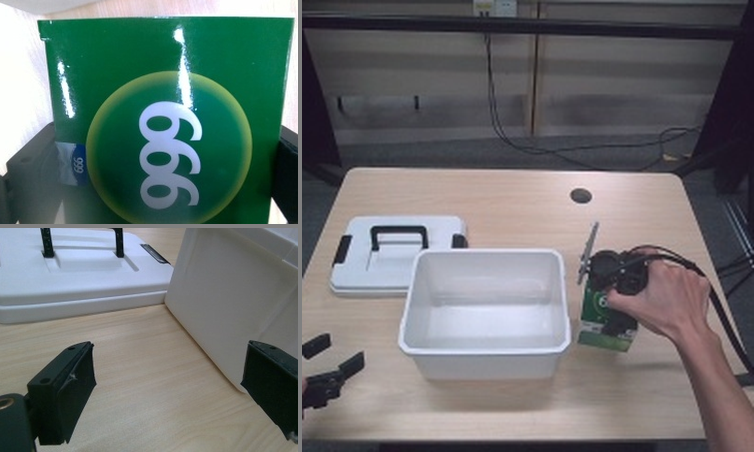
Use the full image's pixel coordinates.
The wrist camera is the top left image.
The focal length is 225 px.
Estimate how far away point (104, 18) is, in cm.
6.7
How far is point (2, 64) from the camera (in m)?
0.18
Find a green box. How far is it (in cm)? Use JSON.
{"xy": [170, 95], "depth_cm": 7.1}
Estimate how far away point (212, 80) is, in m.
0.07
